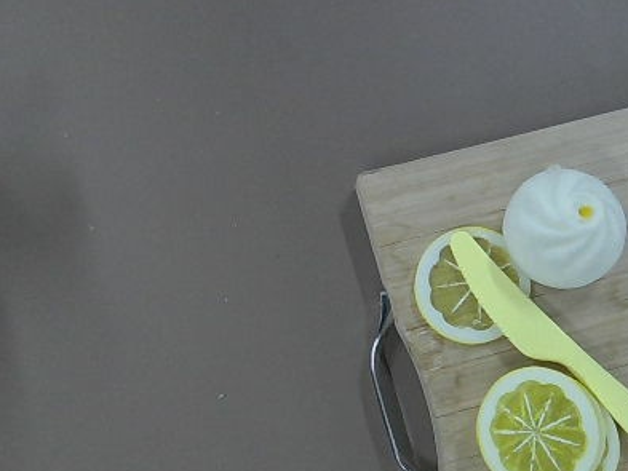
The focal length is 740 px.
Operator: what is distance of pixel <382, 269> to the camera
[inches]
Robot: around 14.7 inches
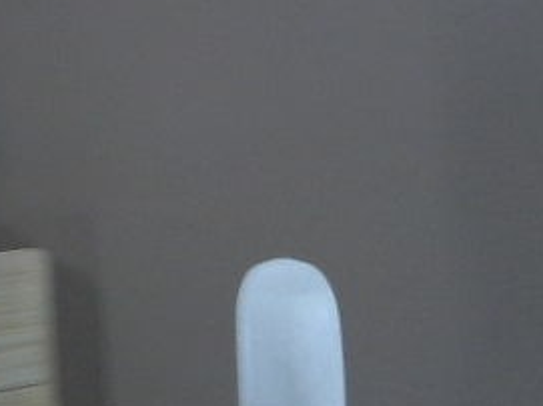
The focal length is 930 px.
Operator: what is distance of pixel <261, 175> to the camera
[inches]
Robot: around 10.3 inches
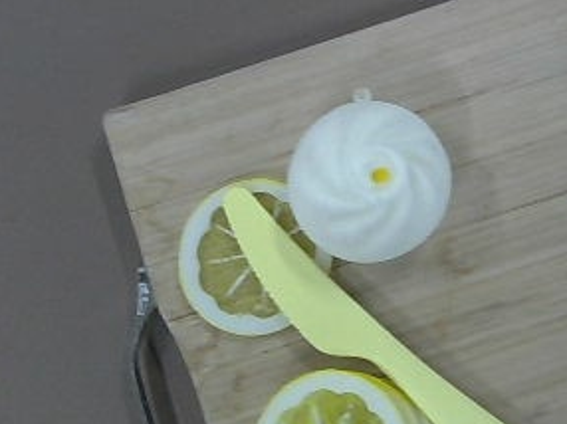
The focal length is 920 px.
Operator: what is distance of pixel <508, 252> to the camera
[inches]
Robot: around 14.0 inches
